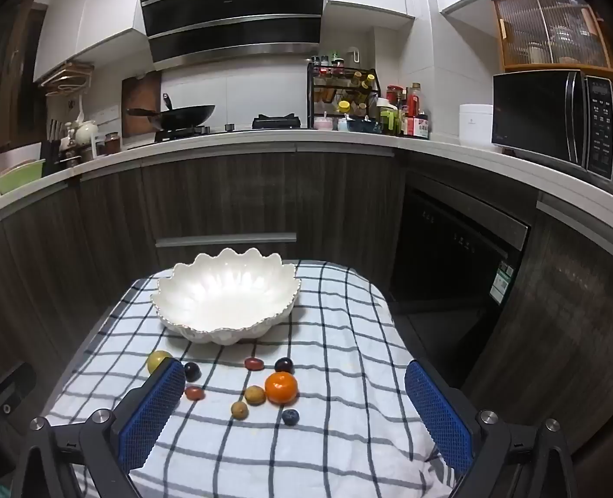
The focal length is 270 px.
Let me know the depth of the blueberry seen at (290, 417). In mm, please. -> about 280 millimetres
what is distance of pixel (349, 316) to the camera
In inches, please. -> about 19.0 inches
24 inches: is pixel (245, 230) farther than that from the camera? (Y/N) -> Y
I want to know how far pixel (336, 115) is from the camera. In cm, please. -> about 113.8 centimetres
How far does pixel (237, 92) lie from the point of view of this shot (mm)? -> about 1241 millimetres
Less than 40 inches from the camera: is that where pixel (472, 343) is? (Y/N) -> Y
